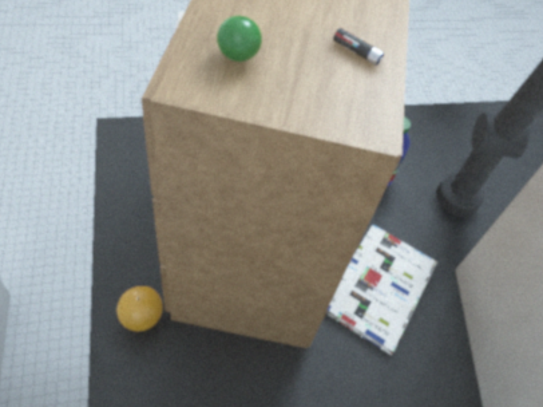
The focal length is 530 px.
The battery at <359, 46> is at a depth of 489 mm.
The distance from the camera to the ball at <240, 38> is 444 mm.
Depth-wise, of pixel <435, 118> and pixel <194, 106>, the nearer is pixel <194, 106>.
